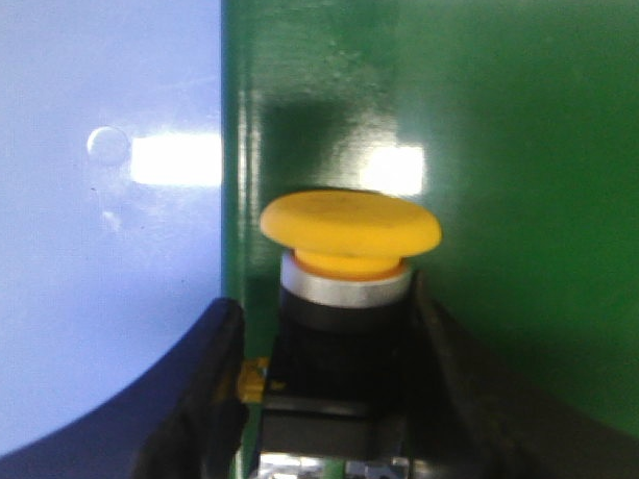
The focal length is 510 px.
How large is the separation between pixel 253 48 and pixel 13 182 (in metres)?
0.13

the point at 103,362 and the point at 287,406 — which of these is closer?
the point at 287,406

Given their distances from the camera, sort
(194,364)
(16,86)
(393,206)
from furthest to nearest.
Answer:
(16,86) > (393,206) > (194,364)

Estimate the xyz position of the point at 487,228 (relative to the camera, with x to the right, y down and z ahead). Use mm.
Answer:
(46, -3, 140)

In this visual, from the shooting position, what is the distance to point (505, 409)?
77 millimetres

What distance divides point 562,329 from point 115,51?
0.18 m

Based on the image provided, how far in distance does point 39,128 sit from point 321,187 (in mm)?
127

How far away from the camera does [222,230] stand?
0.476ft

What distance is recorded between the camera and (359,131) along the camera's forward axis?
0.13 metres

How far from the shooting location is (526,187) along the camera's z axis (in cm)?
13.8

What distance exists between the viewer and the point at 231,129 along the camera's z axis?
13.7 centimetres

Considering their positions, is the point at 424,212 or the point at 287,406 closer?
the point at 287,406

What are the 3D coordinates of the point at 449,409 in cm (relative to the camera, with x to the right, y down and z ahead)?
(2.2, 2.8, 8.6)

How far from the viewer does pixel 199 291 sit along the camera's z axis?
0.681ft

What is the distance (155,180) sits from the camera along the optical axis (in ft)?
0.66

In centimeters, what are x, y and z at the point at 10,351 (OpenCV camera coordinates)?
(-12.4, 4.5, 21.0)

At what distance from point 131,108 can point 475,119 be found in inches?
5.16

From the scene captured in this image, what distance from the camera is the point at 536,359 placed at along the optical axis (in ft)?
0.48

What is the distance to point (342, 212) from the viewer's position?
0.391 feet

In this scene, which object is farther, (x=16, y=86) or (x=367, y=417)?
(x=16, y=86)

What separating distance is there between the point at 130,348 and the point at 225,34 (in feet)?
0.44

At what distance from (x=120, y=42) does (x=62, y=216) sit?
0.07 metres

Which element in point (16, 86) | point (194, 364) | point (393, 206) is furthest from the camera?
point (16, 86)
